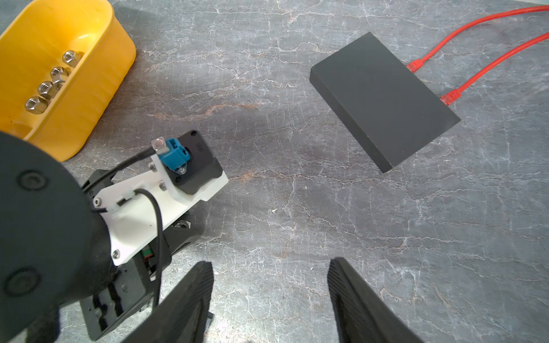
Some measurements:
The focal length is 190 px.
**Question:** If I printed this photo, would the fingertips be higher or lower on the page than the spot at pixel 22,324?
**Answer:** Higher.

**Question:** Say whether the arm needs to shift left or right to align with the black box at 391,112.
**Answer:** Right.

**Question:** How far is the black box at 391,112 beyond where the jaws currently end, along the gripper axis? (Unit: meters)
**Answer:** 0.18 meters.

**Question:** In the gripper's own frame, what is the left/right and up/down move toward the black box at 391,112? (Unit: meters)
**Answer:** Right by 0.15 meters, up by 0.04 meters.

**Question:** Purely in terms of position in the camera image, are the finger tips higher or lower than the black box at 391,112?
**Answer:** Lower.

